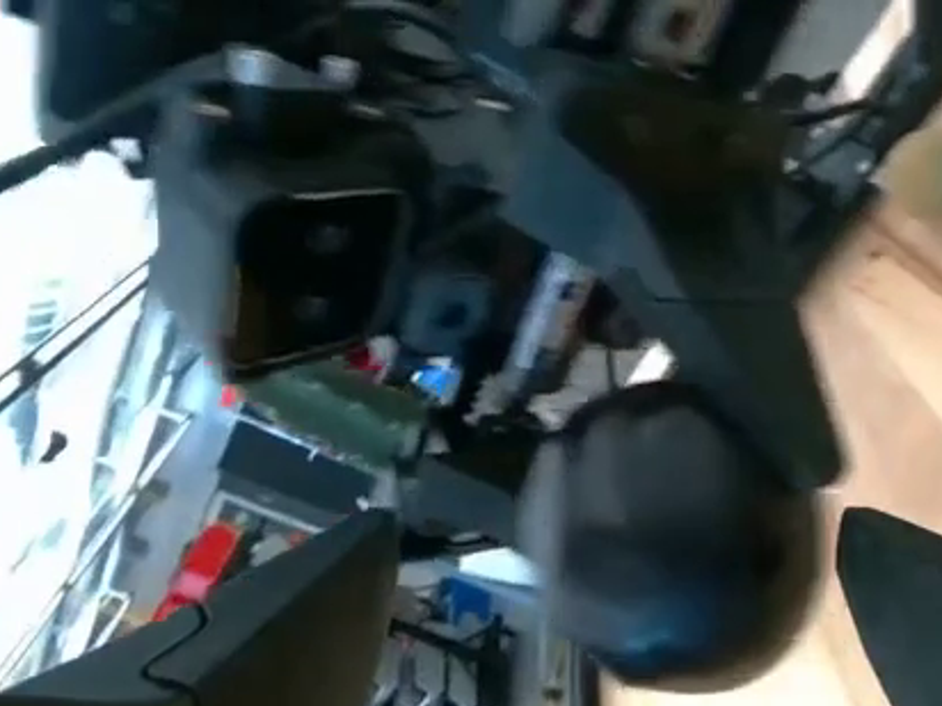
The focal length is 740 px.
1. The ball — how wide is it in reality? Give it in inches. Answer in a sentence.
The true width of the ball is 2.1 inches.
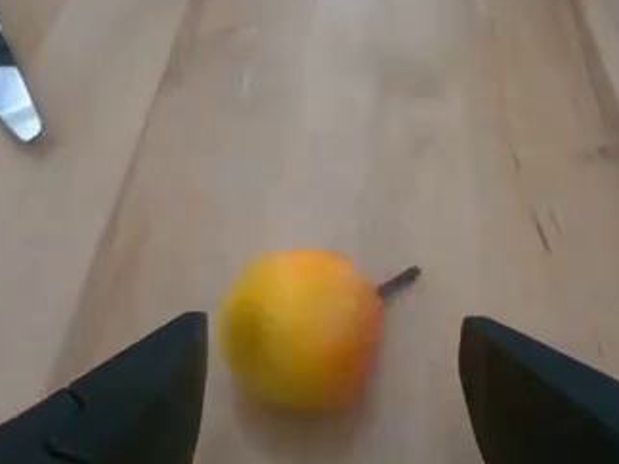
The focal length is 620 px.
2. The small orange fruit — how wide is it in reality? Give it in inches. Answer in a sentence.
The true width of the small orange fruit is 1.3 inches.
